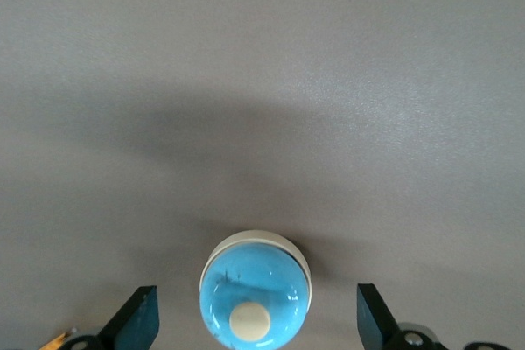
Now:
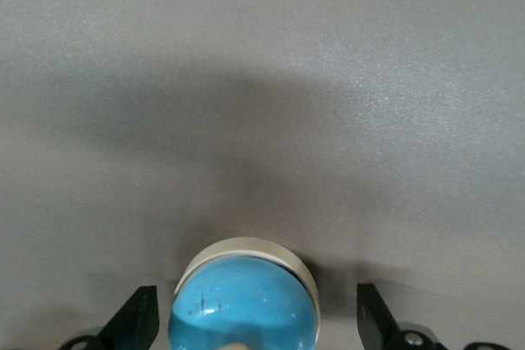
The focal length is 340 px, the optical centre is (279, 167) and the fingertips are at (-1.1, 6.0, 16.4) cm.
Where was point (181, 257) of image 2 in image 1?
[202, 238]
